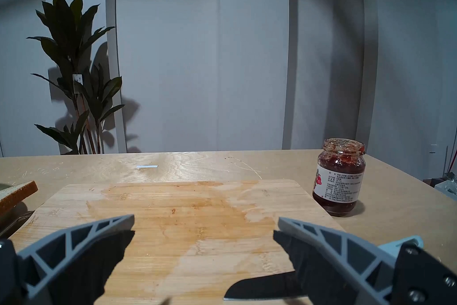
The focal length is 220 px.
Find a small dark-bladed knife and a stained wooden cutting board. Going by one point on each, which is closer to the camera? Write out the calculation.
Small dark-bladed knife: pixel (259, 288), depth ~ 14.6 cm
Stained wooden cutting board: pixel (171, 214), depth ~ 24.0 cm
Comparison: 14.6 < 24.0
Closer to the camera: small dark-bladed knife
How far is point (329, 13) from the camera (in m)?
1.58
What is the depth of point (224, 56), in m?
1.49
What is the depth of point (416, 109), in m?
1.65
